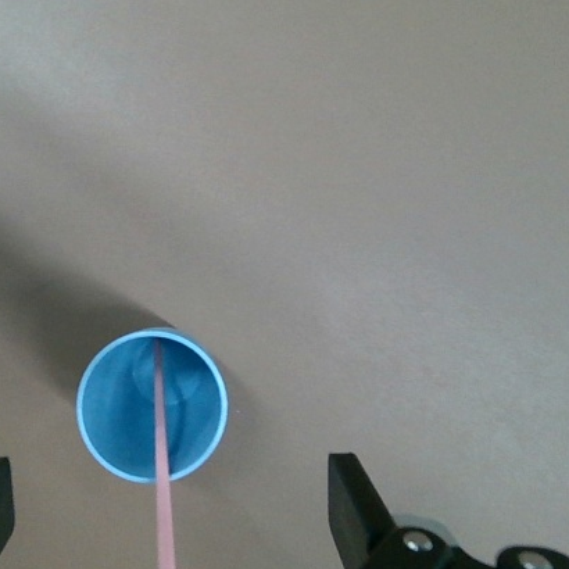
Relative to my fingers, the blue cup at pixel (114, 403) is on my left.
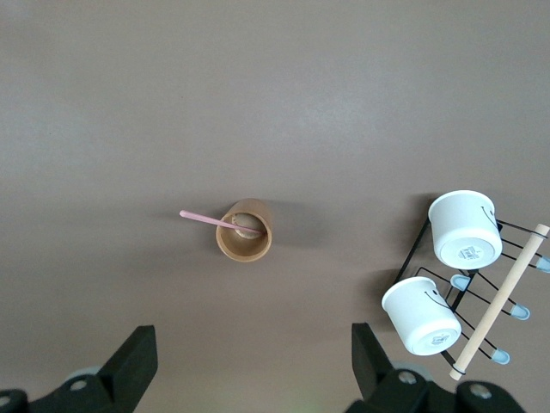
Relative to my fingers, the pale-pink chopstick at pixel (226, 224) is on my left.
